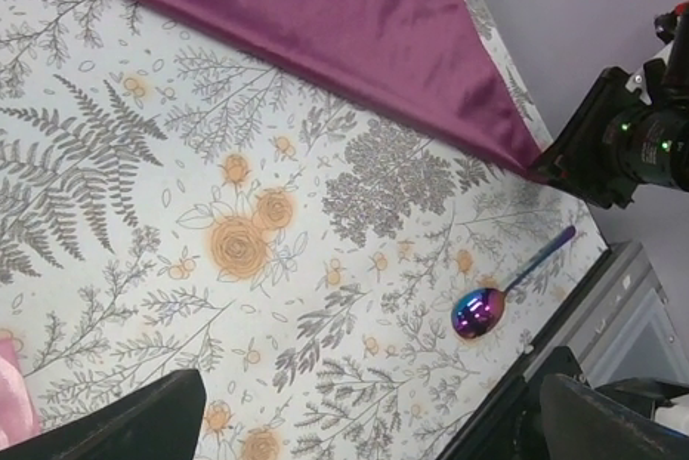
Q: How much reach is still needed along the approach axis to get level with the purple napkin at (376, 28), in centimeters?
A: Roughly 42.2 centimeters.
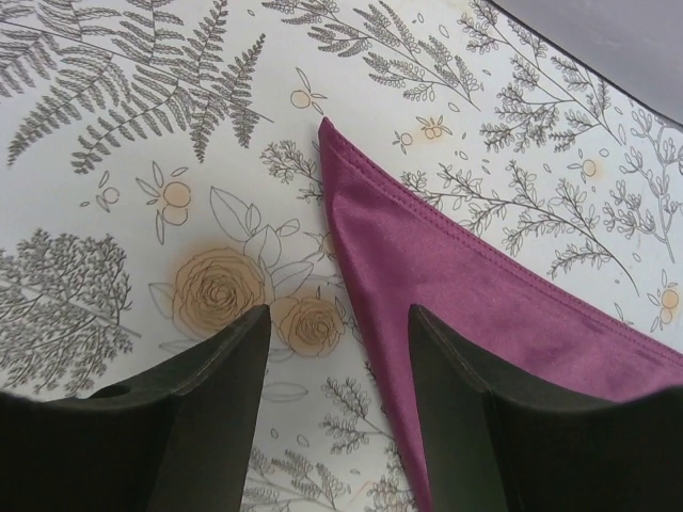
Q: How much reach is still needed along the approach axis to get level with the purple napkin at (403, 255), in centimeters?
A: Roughly 4.4 centimeters.
